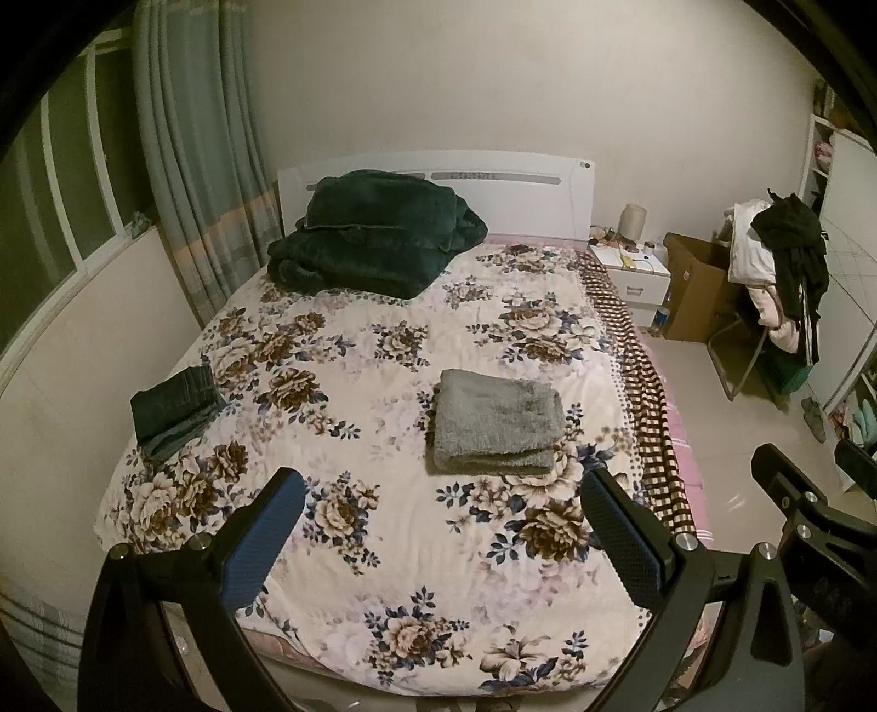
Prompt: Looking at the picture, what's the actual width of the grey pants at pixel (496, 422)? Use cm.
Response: roughly 29.1 cm

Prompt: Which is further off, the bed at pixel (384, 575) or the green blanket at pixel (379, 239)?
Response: My answer is the green blanket.

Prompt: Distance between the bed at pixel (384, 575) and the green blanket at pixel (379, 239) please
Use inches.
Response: 47.8 in

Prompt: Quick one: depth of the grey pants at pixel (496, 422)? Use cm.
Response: It's 74.4 cm away.

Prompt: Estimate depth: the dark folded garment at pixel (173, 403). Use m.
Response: The depth is 0.755 m.

